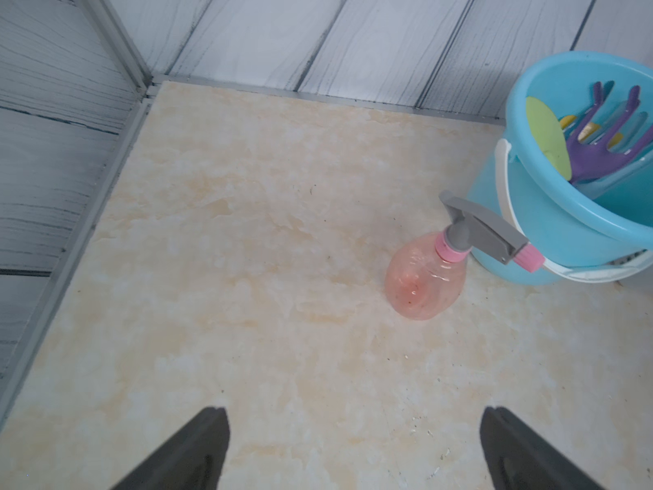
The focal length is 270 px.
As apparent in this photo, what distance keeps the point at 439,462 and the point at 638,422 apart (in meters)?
0.258

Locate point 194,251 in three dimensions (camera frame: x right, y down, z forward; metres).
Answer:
(-0.172, 0.010, 0.373)

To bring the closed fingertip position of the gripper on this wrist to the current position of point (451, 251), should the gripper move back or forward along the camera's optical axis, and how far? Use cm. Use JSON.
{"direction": "forward", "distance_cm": 13.9}

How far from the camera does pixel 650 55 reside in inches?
15.65

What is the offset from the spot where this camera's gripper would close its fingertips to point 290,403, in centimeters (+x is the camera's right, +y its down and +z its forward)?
(-4.6, 11.1, 21.0)

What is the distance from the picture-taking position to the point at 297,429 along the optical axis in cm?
29.2

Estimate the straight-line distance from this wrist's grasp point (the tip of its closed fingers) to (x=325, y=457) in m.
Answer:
0.246

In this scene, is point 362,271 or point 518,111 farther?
point 362,271

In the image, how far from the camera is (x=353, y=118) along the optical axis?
0.478m

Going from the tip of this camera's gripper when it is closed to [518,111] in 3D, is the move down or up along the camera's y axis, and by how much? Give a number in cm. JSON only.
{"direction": "up", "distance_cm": 16.6}

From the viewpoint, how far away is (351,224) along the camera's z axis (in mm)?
395

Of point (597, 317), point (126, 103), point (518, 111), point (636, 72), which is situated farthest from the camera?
point (126, 103)

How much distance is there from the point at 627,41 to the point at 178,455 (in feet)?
2.199

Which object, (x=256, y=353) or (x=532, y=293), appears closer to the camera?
(x=256, y=353)

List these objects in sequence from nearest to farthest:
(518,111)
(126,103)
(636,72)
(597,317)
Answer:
(518,111), (636,72), (597,317), (126,103)

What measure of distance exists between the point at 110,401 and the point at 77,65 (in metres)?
0.447

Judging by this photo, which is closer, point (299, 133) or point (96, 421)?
point (96, 421)

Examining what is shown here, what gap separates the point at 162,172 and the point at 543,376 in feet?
1.886

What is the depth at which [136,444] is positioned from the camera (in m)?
0.286

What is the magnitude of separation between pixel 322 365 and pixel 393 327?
0.099 meters

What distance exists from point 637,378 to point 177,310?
1.919 ft

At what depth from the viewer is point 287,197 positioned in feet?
1.349

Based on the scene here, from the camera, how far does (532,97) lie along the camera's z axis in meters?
0.269

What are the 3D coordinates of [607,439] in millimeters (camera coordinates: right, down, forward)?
(330, 214, 286)

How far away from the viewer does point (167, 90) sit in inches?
19.26

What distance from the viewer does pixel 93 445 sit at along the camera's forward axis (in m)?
0.286

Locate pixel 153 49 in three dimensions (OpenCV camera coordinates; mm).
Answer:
(-263, -278, 455)
